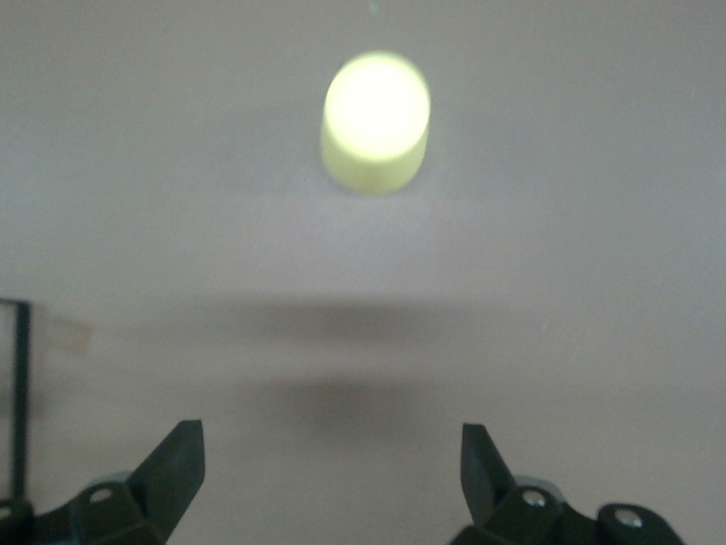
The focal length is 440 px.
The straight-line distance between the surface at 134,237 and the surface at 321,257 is 137 mm.
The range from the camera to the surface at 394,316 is 323 mm.
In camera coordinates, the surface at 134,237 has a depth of 318 mm.
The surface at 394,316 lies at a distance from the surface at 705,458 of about 262 mm.
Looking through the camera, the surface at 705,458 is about 332 mm away.
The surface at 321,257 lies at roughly 320 mm from the camera.
